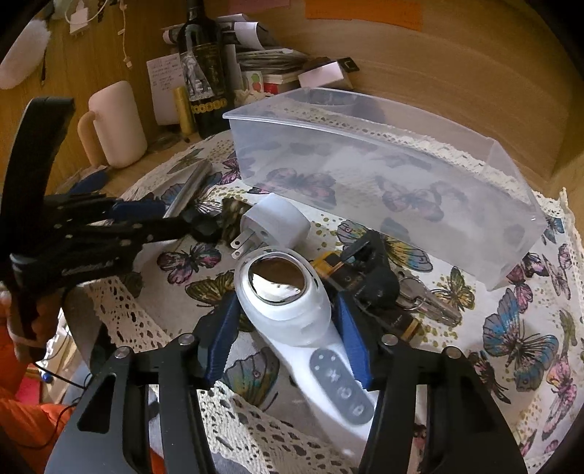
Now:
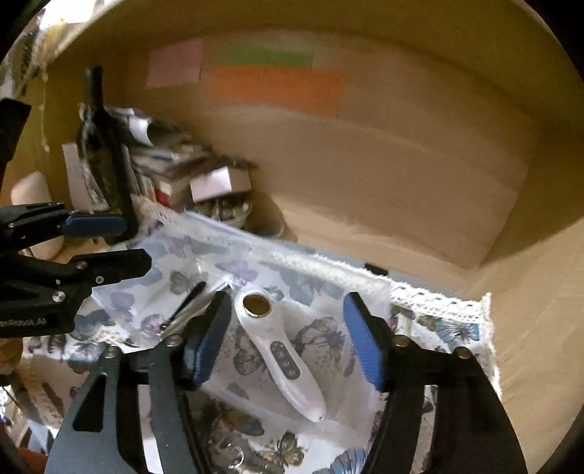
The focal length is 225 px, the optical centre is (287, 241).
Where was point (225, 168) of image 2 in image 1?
[335, 63]
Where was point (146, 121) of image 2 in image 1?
[254, 23]
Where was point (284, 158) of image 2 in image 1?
[381, 62]
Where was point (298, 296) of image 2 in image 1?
[418, 164]
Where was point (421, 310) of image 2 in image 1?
[515, 196]
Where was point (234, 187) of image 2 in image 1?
[343, 78]
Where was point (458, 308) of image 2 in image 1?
[543, 202]
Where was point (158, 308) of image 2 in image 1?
[286, 164]
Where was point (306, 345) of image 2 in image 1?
[440, 195]
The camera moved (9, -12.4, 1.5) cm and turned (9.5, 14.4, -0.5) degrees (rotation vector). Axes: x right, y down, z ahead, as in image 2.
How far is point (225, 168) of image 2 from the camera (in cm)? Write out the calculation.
Match in image 1: (335, 63)
Lens distortion: too large to triangulate
Depth by eye ≈ 29.5 cm
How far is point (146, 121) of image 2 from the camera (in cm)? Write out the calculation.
Match in image 1: (254, 23)
Lens distortion: too large to triangulate
Depth by eye ≈ 22.9 cm
